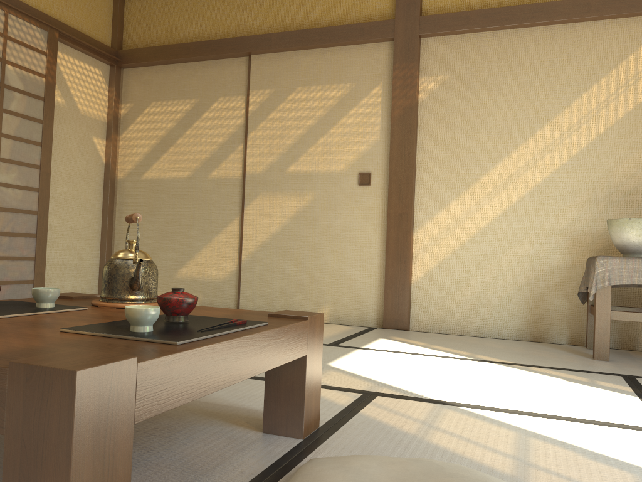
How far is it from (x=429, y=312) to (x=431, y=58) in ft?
6.31

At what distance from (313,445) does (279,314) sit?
0.37m

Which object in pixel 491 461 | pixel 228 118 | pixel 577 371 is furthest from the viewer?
pixel 228 118

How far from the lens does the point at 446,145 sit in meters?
4.15

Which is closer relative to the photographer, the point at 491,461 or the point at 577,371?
the point at 491,461

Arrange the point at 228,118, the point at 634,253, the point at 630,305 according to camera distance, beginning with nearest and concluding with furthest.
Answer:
the point at 634,253 → the point at 630,305 → the point at 228,118

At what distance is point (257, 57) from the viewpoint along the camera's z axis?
4757 mm

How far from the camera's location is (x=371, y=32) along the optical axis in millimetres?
4324

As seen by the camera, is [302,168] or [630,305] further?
[302,168]

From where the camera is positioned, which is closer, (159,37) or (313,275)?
(313,275)

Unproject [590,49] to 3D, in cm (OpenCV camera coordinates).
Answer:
(186, -132, 383)

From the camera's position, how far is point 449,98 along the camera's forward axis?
4.16 meters

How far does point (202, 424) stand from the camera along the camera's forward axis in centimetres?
168

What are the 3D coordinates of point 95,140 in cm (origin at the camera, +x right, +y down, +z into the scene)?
(-206, -91, 508)

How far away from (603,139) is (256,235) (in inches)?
107

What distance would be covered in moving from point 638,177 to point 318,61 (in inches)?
99.6

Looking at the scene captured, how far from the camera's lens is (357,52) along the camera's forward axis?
4.44 meters

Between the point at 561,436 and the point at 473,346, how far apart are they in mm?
1788

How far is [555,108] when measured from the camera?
3.90m

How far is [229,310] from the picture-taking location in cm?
177

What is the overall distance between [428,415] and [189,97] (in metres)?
3.97

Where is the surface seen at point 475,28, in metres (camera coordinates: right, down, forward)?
(1.12, -1.54, 4.04)

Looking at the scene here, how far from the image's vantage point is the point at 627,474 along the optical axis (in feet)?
4.66
